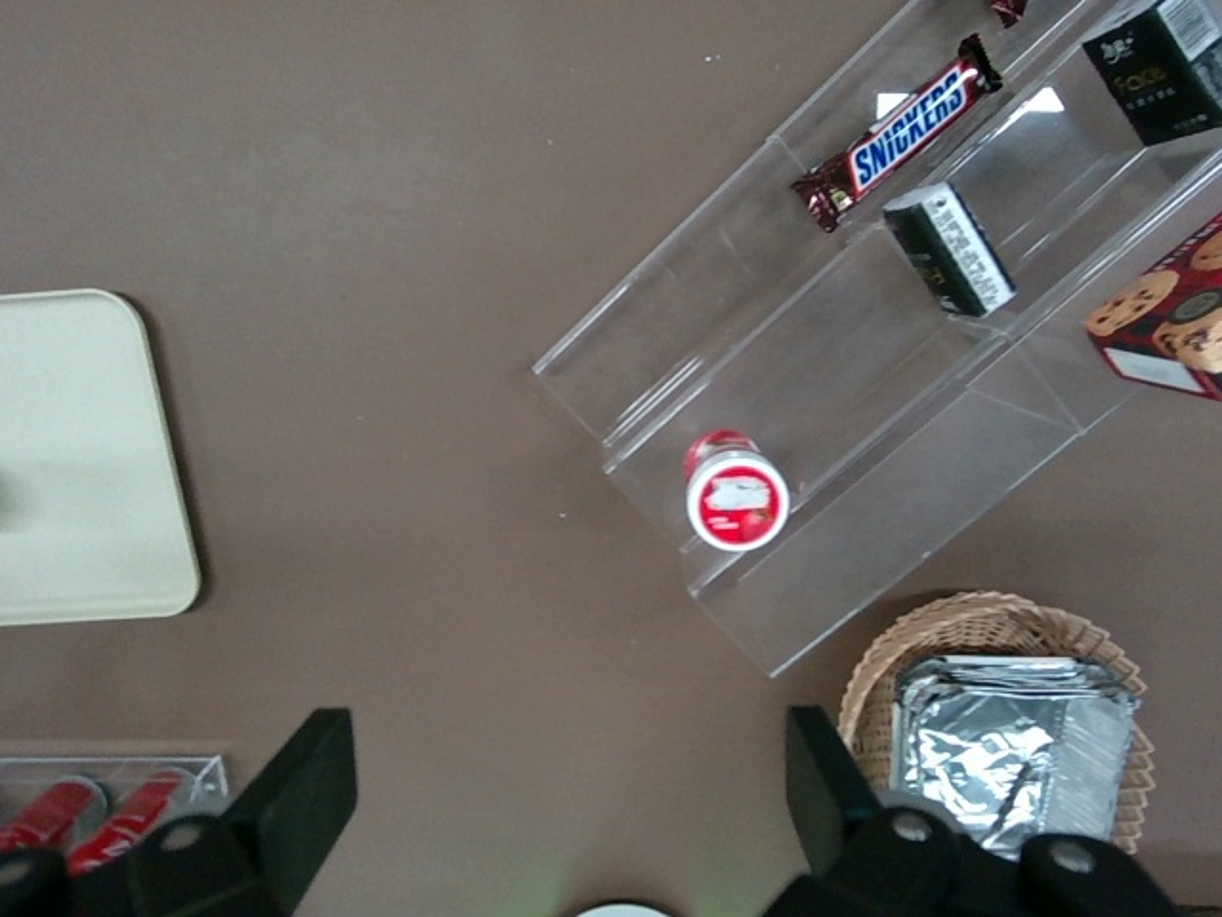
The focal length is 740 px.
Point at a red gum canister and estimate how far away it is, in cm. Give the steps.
Location: (736, 488)
Edges: (688, 494), (785, 485)
Span in pixels = √((785 - 688)² + (494 - 485)²) = 97 px
Physical span ≈ 5.3 cm
Distance = focal length × physical span / span in pixels = 740 × 5.3 / 97 = 40.4 cm
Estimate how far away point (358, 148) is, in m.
0.525
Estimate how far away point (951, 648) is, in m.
0.573
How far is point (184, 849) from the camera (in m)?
0.093
